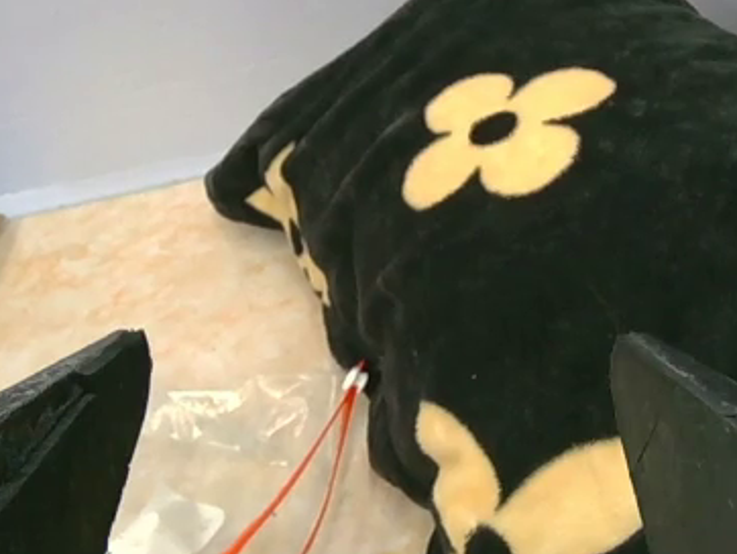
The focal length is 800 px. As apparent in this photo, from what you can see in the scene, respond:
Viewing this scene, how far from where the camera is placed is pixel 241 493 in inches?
20.60

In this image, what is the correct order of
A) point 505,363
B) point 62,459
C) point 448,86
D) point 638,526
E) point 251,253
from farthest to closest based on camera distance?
point 251,253 > point 448,86 > point 505,363 > point 638,526 > point 62,459

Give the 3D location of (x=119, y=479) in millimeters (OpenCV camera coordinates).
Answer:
(-42, 34, 137)

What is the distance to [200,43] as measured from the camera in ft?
2.488

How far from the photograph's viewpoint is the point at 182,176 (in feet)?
2.740

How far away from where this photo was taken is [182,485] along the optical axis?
1.780 feet

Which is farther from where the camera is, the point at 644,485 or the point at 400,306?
the point at 400,306

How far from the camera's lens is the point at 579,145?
0.343m

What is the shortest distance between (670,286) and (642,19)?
194 mm

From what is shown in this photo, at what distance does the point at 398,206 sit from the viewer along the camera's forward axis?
1.333 ft

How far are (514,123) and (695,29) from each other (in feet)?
0.415

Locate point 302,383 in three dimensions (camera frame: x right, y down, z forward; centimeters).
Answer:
(-4.7, 7.5, 57.6)

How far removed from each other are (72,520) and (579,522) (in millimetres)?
195

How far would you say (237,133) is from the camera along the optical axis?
0.827 metres

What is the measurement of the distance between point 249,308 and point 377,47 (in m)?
0.246

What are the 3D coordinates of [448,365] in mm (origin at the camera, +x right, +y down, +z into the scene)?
(34, 37, 340)

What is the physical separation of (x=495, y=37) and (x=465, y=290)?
0.163 m

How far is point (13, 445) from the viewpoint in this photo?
0.325 ft

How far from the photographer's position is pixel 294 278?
66.3cm

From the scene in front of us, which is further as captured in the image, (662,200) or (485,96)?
(485,96)

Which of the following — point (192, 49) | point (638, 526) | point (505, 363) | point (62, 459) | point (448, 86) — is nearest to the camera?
point (62, 459)

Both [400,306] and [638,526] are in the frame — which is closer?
[638,526]

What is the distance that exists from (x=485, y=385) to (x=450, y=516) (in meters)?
0.054
